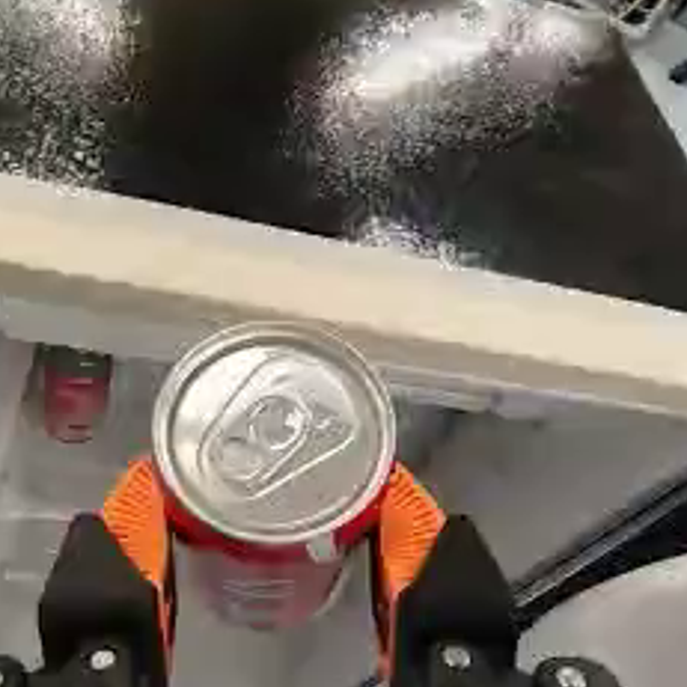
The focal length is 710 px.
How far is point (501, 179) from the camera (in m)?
0.40
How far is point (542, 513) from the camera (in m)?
0.51
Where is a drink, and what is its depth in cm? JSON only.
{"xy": [269, 414], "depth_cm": 19.0}
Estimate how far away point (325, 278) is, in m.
0.31
